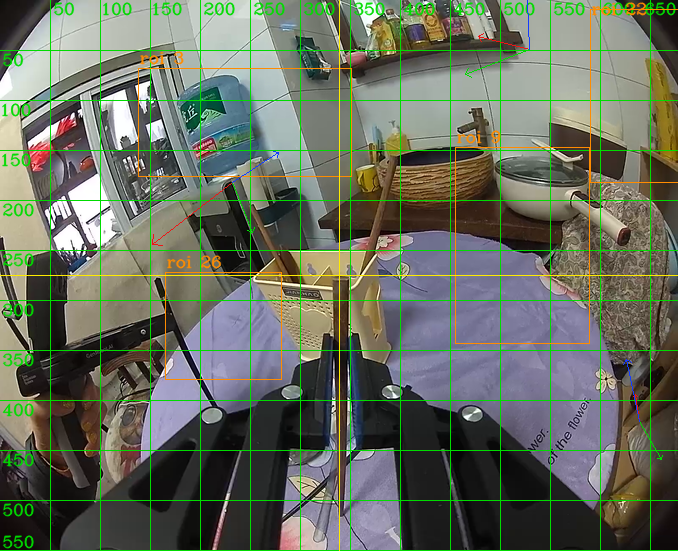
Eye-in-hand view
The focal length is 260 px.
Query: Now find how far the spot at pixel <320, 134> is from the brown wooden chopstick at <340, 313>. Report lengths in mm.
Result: 959
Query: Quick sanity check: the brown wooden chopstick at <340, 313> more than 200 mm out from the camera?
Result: No
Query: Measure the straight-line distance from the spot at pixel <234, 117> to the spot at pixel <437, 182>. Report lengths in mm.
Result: 741
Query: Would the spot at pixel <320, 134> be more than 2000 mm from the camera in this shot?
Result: No
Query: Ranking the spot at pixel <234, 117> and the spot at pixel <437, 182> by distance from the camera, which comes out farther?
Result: spot at pixel <234, 117>
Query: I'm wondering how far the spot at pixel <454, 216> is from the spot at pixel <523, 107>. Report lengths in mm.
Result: 594
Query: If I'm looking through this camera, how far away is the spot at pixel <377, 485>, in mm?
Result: 197
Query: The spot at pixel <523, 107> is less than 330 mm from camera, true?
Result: No
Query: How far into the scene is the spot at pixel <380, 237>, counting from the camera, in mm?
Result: 649
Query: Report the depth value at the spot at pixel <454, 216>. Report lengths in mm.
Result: 665
